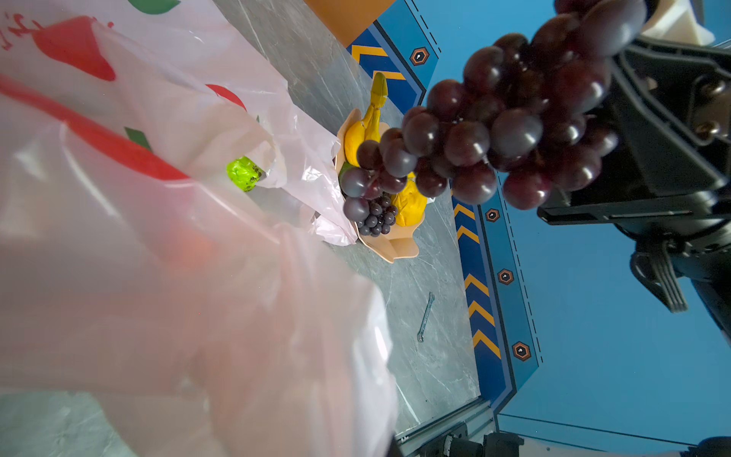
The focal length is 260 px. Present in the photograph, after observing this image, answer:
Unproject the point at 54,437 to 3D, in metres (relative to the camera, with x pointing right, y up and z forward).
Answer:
(-0.196, -0.129, 0.165)

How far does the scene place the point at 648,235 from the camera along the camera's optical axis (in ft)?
0.522

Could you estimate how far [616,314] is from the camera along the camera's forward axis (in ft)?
2.009

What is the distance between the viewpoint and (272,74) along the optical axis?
0.226 meters

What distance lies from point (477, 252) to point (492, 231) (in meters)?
0.083

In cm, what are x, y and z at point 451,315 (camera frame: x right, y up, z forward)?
(24.8, -22.2, 67.2)

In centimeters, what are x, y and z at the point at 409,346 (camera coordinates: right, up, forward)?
(9.9, -21.8, 48.9)

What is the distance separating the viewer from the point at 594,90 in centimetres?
8.8

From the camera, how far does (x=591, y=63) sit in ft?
0.282

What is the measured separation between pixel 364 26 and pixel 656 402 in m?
0.977

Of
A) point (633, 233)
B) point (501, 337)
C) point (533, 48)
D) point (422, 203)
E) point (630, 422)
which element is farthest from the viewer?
point (501, 337)

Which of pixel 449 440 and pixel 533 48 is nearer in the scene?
pixel 533 48

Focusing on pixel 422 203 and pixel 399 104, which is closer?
pixel 422 203

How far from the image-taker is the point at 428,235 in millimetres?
678

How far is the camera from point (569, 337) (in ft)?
2.147

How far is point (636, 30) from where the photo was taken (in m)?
0.080

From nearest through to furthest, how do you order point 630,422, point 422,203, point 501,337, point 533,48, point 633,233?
point 533,48 < point 633,233 < point 422,203 < point 630,422 < point 501,337

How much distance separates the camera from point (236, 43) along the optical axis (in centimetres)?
21.3

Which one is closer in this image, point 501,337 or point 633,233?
point 633,233

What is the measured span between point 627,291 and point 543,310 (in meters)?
0.179

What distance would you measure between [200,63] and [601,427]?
941mm

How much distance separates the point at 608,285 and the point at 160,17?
932 millimetres

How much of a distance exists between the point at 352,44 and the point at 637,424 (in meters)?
1.006
